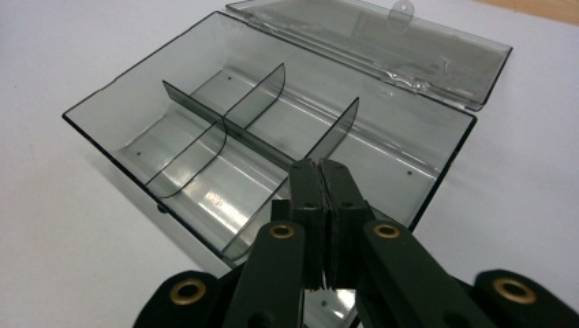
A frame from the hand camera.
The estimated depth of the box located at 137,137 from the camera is 208 mm.
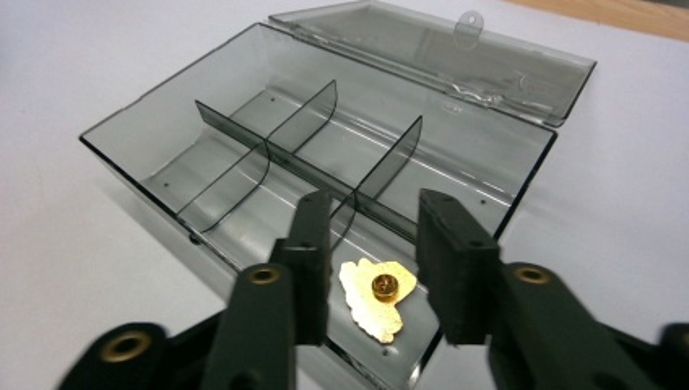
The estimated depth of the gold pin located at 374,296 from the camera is 153 mm.
